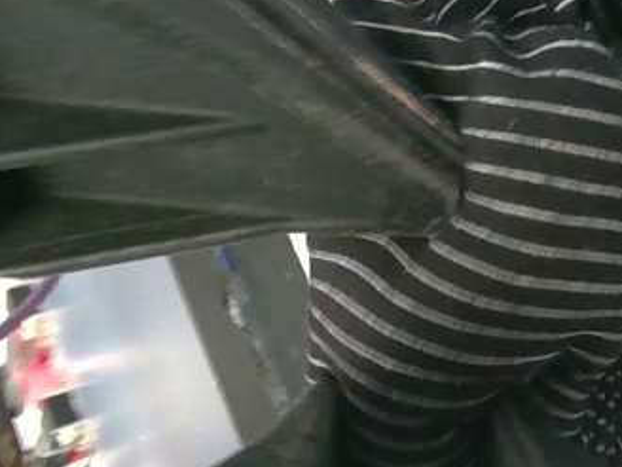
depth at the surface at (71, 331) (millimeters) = 623
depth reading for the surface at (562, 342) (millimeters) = 118
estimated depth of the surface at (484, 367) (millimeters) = 118
